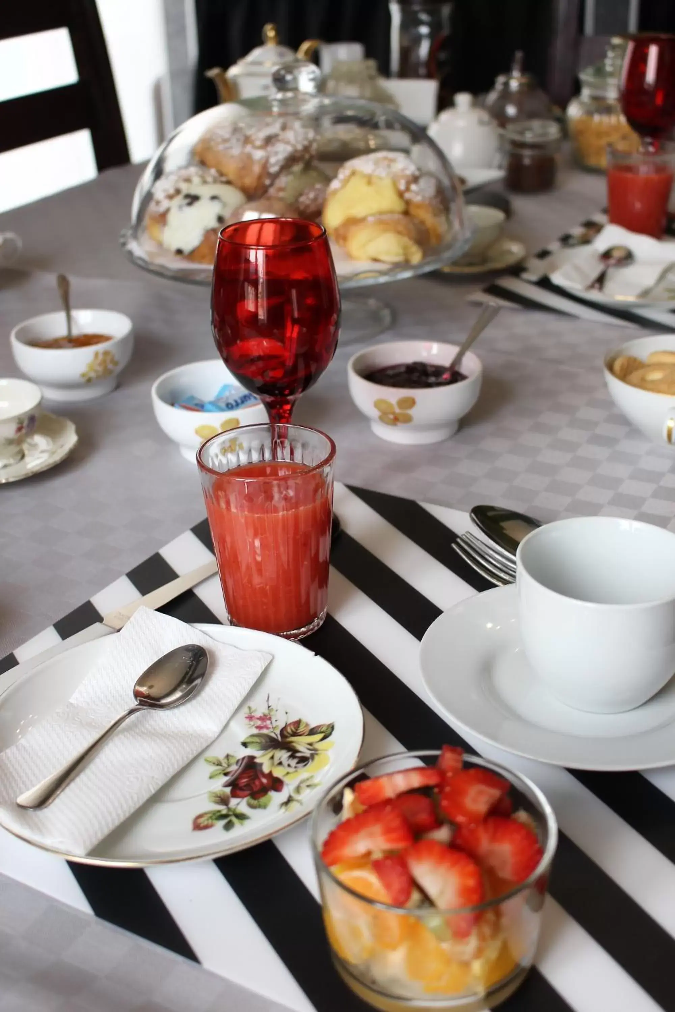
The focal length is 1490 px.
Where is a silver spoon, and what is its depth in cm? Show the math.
Pixel: (148, 696)
Edges: (20, 808), (205, 650)
Apparent size = sqrt((205 - 20)^2 + (808 - 650)^2) = 243 px
Actual size ≈ 12.8 cm
Distance = focal length * actual size / apparent size = 1490 * 12.8 / 243 = 78.5 cm
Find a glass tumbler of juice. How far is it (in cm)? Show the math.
Pixel: (270, 523)
Edges: (262, 426), (282, 635)
Apparent size = sqrt((282 - 262)^2 + (635 - 426)^2) = 210 px
Actual size ≈ 11.8 cm
Distance = focal length * actual size / apparent size = 1490 * 11.8 / 210 = 83.7 cm
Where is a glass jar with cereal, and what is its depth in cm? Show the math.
Pixel: (599, 112)
Edges: (592, 170), (612, 38)
Apparent size = sqrt((612 - 592)^2 + (170 - 38)^2) = 134 px
Actual size ≈ 15.6 cm
Distance = focal length * actual size / apparent size = 1490 * 15.6 / 134 = 173.5 cm
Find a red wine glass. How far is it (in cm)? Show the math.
Pixel: (274, 307)
Edges: (270, 218), (280, 424)
Apparent size = sqrt((280 - 270)^2 + (424 - 218)^2) = 206 px
Actual size ≈ 12.7 cm
Distance = focal length * actual size / apparent size = 1490 * 12.7 / 206 = 91.9 cm
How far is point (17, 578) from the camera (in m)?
0.925
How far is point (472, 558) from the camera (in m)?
0.903
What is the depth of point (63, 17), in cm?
183.7
